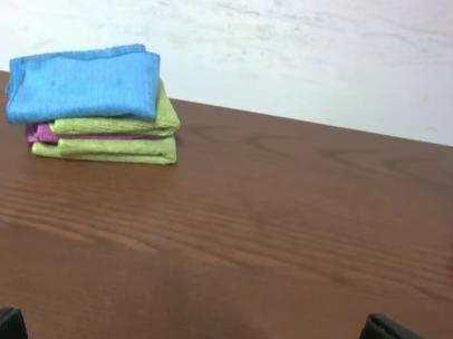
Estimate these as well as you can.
Q1. Could the gripper sweep through the whole left half of the photo and hit the blue cloth at <94, 83>?
A1. yes

Q2. The blue cloth at <94, 83> sits toward which compass direction, east or west, if this photo was taken with the camera level and looking south?
A2. east

Q3. If this image were split down the middle into two tiles, which tile would lack the yellow-green cloth at <132, 151>, right or left?
A3. right

